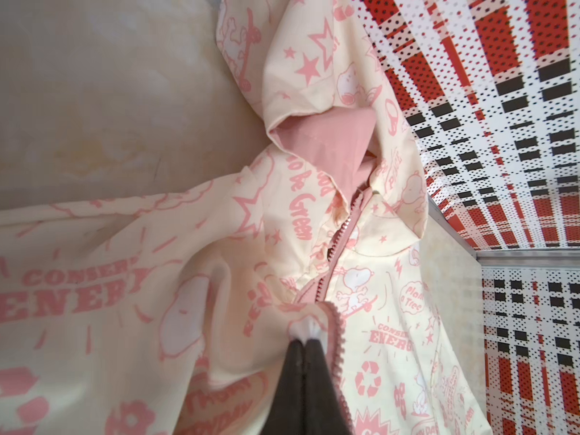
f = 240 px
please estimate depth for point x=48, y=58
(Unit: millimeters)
119 mm
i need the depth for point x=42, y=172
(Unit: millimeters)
114 mm
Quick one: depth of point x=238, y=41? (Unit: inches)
6.4 in
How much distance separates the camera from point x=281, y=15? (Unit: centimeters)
14.7 cm
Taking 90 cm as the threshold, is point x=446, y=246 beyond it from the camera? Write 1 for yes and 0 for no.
0
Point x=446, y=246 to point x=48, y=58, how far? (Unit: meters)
0.534 m
